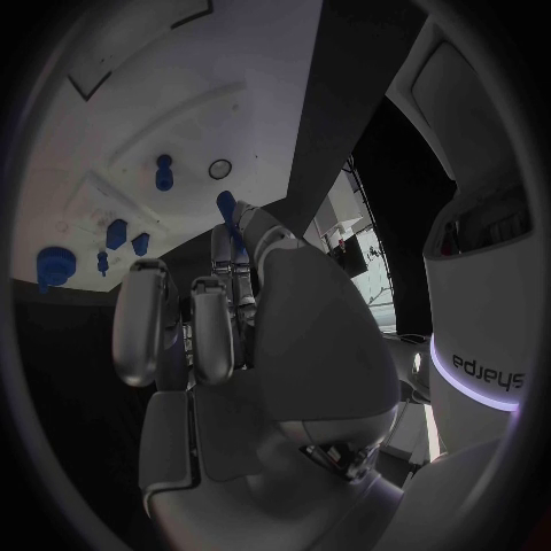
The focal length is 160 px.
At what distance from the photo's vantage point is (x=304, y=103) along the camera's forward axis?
100mm

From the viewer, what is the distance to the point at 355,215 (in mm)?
1553

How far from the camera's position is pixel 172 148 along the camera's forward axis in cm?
8.6

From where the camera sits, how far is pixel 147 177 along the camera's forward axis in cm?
9.3

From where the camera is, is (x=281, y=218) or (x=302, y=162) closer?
(x=302, y=162)

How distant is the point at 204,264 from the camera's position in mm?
355

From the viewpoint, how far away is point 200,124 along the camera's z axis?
81mm

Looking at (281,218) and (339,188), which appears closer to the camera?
(281,218)

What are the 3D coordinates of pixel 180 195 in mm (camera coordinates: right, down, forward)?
(-93, -65, 134)

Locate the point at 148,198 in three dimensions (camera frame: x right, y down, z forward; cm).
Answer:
(-11.6, -5.8, 11.2)

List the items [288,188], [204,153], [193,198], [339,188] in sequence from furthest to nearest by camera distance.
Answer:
[339,188]
[288,188]
[193,198]
[204,153]

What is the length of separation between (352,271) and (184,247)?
171.2cm

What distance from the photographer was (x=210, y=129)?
8.8 cm

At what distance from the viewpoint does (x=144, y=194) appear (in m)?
0.105

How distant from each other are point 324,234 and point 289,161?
5.127 feet

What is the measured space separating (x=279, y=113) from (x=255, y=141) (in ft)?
0.098

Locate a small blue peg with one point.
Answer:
[229, 211]

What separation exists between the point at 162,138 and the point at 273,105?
0.084 m
